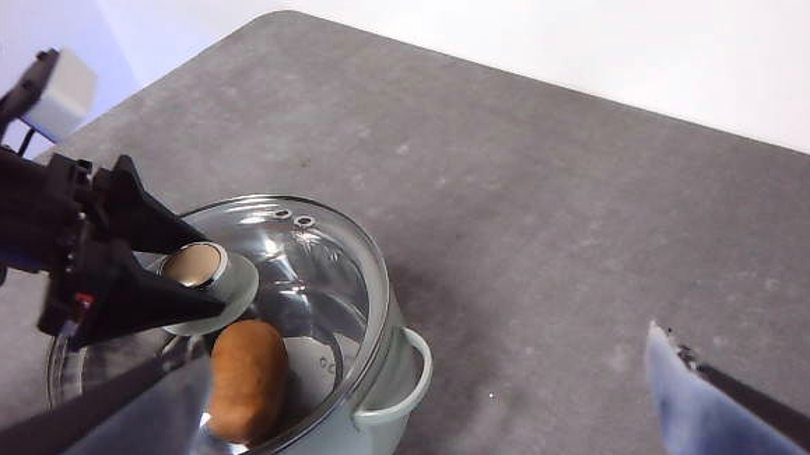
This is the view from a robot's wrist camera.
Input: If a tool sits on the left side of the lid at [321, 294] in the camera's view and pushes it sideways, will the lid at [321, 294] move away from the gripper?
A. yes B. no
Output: B
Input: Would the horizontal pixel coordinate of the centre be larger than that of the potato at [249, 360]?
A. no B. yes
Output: B
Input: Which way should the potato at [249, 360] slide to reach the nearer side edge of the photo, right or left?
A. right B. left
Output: B
